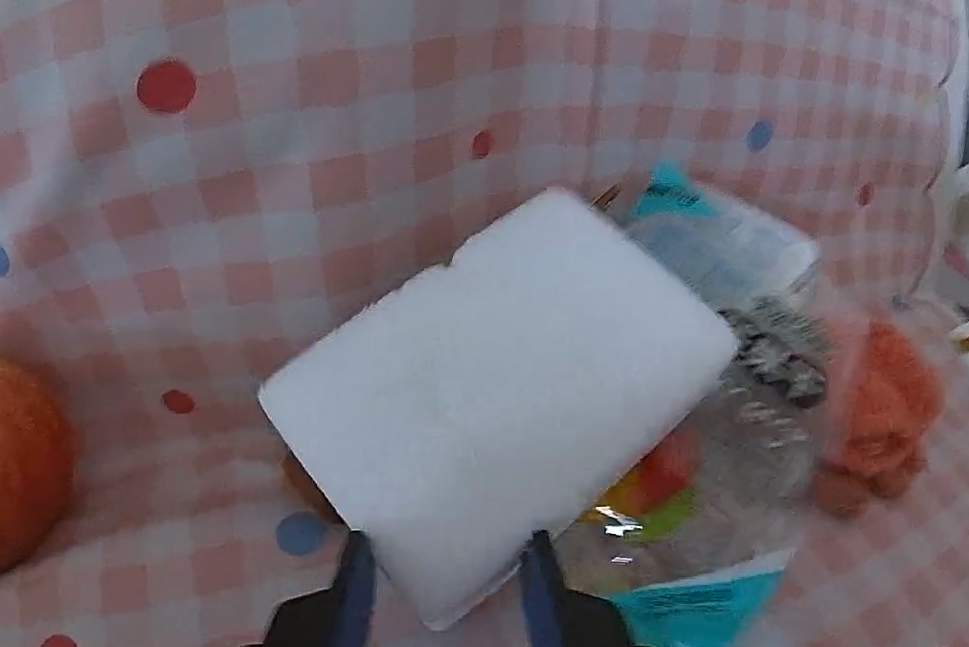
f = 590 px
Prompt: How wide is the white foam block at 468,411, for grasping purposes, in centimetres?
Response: 6.9 centimetres

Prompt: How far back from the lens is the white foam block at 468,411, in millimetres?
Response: 129 millimetres

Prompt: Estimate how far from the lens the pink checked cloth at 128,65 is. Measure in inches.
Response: 4.5 inches

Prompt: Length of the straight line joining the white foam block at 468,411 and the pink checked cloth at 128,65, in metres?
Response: 0.120 metres

